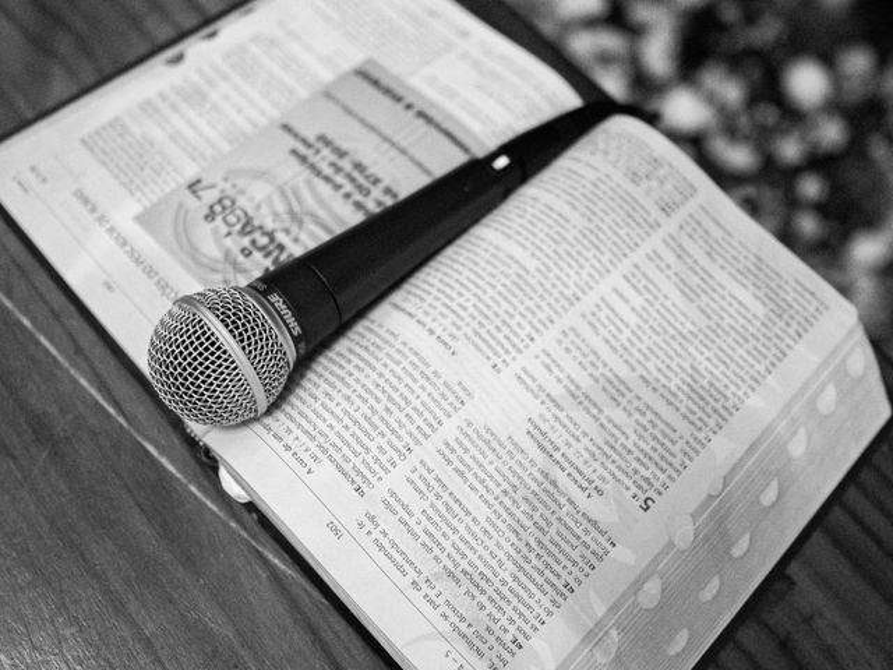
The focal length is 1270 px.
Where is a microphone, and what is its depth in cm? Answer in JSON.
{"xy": [332, 281], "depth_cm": 48.3}
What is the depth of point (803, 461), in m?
0.51
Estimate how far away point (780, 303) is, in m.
0.53
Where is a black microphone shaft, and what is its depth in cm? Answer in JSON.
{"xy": [410, 229], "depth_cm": 50.7}
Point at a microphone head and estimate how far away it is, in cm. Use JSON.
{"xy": [219, 356], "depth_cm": 44.7}
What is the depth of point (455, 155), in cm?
55.4
